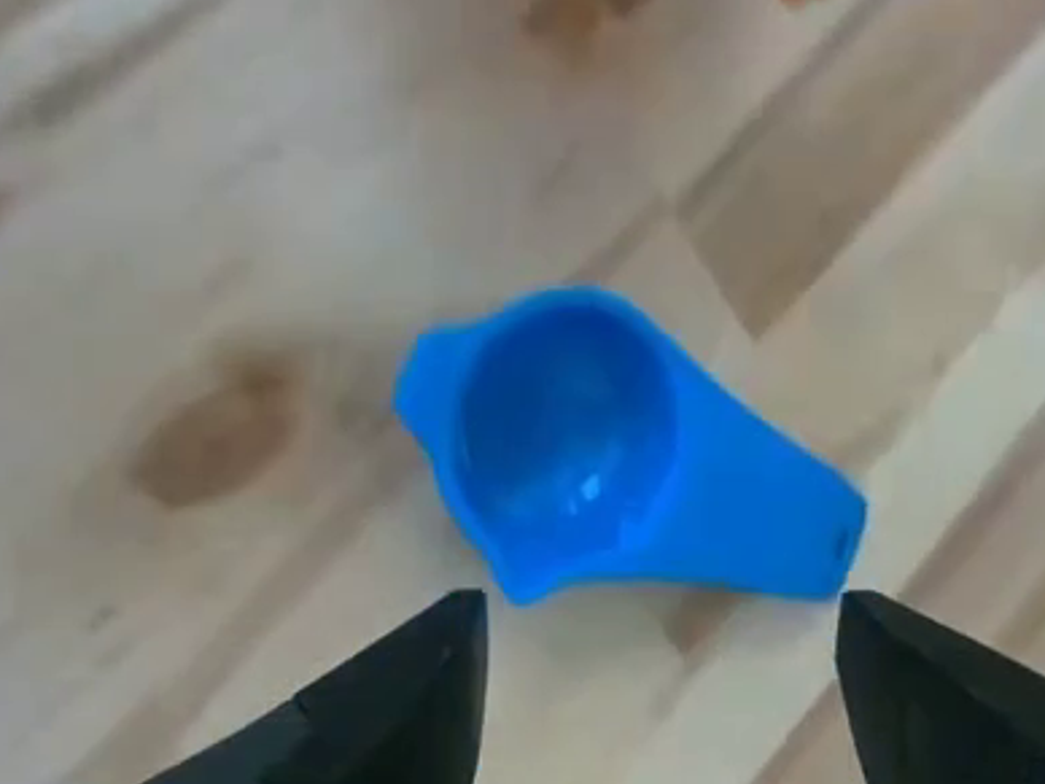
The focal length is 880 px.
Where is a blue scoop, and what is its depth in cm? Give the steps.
Pixel: (604, 488)
Opposite edges: (626, 302), (631, 579)
Size in the image = sqrt((631 - 626)**2 + (579 - 302)**2) = 277 px
Physical size ~ 5.4 cm
Depth = focal length * physical size / size in the image = 880 * 5.4 / 277 = 17.2 cm
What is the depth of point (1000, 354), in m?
0.253
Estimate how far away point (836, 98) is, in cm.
21.0
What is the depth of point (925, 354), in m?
0.238
